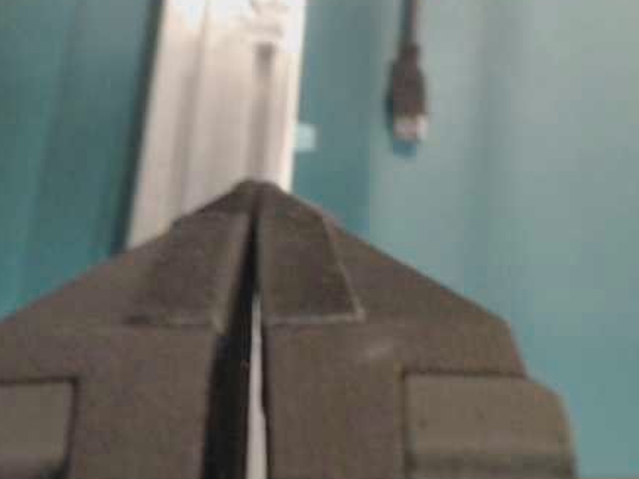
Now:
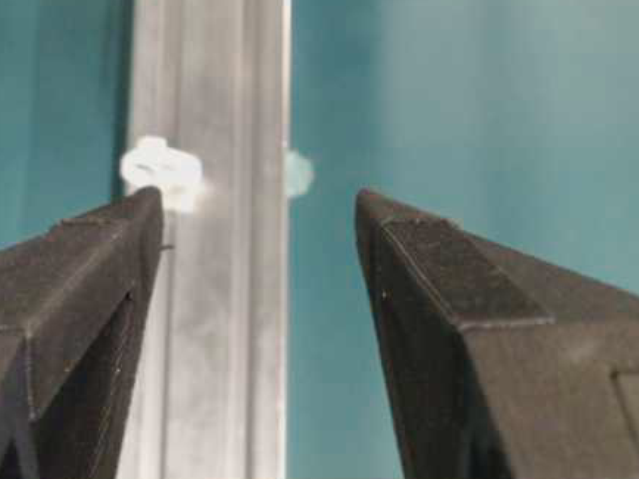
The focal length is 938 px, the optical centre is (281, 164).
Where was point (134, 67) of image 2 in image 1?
[133, 221]
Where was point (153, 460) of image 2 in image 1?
out of view
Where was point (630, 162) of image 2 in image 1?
[604, 357]
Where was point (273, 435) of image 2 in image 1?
out of view
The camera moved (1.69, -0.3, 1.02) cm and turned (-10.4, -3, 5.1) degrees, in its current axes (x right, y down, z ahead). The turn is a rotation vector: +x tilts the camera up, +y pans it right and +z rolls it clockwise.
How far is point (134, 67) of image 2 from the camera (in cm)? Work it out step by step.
Same point in image 1: (133, 221)
Lens distortion: small
Without the rotation = (133, 221) rotated by (10.4, 3, -5.1) degrees = (181, 61)
Shift in x = 181 - 134 = 47 px
Pixels from centre = 181 - 281 = -100 px
Depth = (focal length * move right - pixels from centre * move ahead) / shift = (938 * 1.69 - (-100) * 1.02) / 47 = (1585.22 - (-102)) / 47 = 1687.22 / 47 = 35.9 cm
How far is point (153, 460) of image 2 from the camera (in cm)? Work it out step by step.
Same point in image 1: out of view, so can't triangulate
Estimated depth: about 33.3 cm
